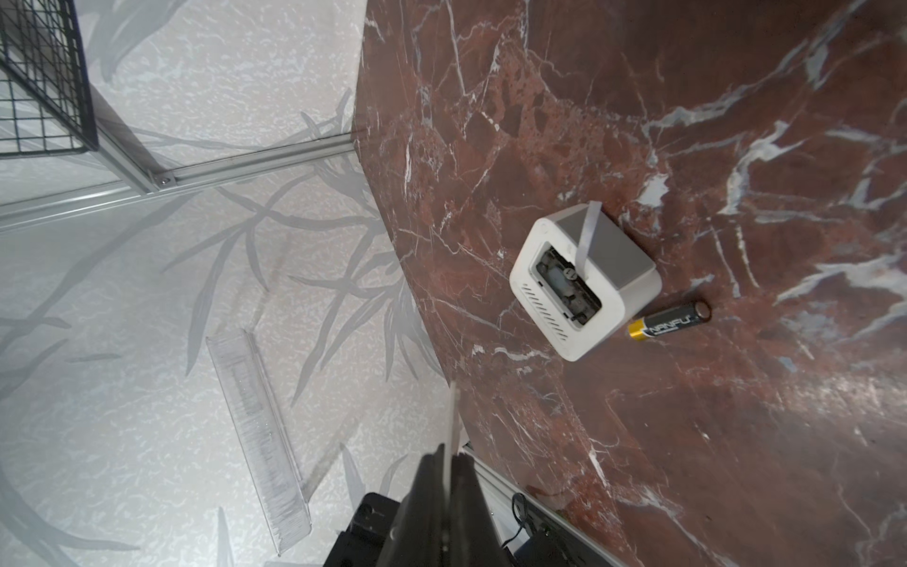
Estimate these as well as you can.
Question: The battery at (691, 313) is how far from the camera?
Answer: Roughly 18.4 centimetres.

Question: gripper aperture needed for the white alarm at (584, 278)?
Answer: I'd put it at 9.4 centimetres.

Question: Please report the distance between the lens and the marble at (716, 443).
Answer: Estimated at 21.1 centimetres.

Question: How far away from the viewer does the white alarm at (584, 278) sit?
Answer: The camera is 21.0 centimetres from the white alarm at (584, 278).

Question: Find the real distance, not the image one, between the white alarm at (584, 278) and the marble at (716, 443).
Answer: approx 13.6 centimetres

